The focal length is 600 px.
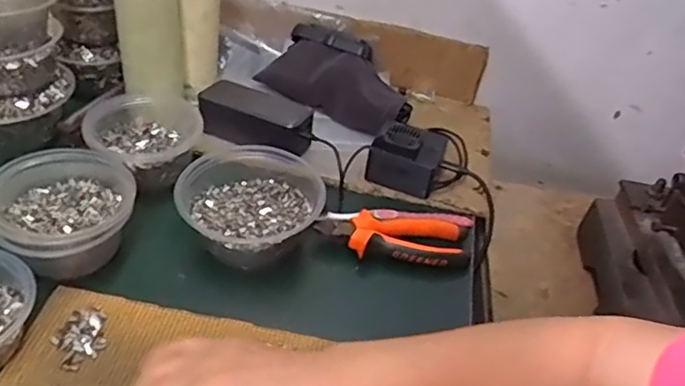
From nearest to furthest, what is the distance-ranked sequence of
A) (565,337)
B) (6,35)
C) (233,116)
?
(565,337) → (6,35) → (233,116)

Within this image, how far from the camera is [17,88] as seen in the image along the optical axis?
61.4 centimetres

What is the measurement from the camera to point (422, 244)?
23.12 inches

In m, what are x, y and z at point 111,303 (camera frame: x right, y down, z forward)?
(-0.196, 0.093, 0.510)

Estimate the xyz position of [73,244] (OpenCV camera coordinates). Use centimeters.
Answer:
(-21.6, 4.2, 48.5)

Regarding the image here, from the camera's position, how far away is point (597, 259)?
0.608 meters

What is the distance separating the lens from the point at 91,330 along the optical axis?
48.2cm

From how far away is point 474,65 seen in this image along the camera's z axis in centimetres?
78.3

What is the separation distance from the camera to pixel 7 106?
60.7 centimetres

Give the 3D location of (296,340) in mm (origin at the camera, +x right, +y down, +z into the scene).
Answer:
(-38, 122, 499)

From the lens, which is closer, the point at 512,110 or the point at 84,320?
the point at 84,320

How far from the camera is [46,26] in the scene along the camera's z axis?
62.8 centimetres

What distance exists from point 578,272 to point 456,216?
142mm

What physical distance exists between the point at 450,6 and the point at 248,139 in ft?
1.007

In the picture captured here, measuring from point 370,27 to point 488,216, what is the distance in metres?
0.310

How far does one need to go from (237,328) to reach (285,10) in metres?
0.470

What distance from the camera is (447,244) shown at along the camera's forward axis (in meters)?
0.590

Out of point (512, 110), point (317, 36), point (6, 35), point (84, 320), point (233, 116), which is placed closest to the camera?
point (84, 320)

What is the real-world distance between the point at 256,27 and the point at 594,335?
0.613 metres

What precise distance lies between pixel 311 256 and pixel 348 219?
5.4 centimetres

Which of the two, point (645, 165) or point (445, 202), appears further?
point (645, 165)

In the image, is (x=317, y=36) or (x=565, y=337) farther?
(x=317, y=36)

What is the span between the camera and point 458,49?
0.774 m
